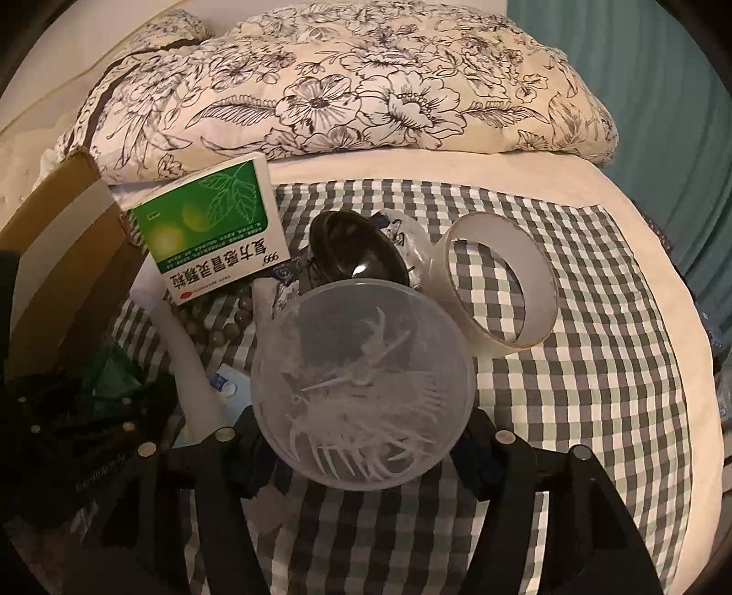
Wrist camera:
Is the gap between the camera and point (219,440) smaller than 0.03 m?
No
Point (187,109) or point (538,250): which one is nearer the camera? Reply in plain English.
Point (538,250), it seems.
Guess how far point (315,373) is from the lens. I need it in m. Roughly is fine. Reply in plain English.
I'd estimate 0.09 m.
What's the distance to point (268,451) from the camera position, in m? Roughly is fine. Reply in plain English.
About 0.08 m.
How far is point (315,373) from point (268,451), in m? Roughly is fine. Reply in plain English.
About 0.03 m, straight-line.
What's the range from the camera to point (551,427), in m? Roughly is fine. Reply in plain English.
0.12 m from the camera.
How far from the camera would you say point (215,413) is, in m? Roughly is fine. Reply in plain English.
Roughly 0.12 m.
